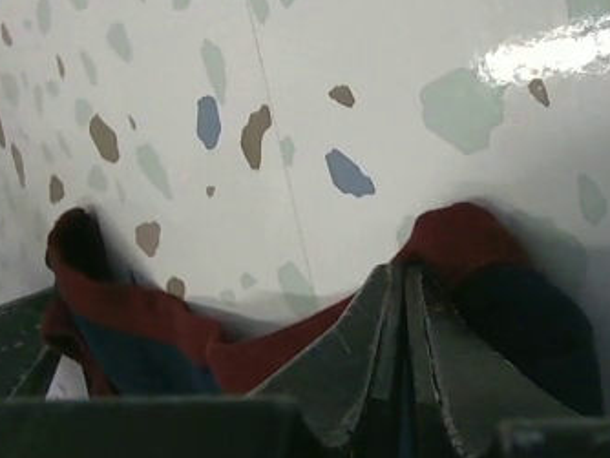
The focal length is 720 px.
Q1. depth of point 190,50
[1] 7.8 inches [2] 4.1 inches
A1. [1]

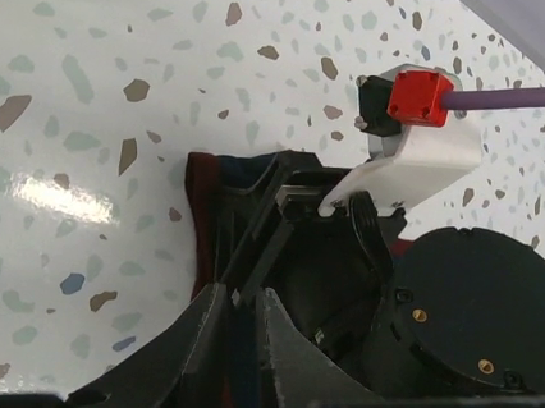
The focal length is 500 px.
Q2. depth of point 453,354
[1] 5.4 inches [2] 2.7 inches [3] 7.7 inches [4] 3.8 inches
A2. [1]

